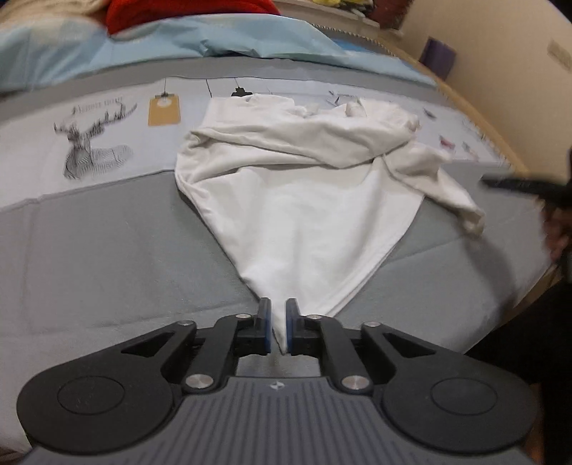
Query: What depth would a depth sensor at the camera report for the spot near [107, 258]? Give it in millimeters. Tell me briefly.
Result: About 254 mm from the camera.
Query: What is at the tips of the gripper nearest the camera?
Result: The lower end of a piece of white cloth is at its fingertips.
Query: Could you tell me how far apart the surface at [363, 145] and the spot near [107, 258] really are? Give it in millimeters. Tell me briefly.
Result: Around 406 mm, point to point.
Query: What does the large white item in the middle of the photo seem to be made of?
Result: Soft fabric
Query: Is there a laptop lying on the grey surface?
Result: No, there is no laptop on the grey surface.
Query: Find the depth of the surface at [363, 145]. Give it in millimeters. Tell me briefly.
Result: 407 mm from the camera.
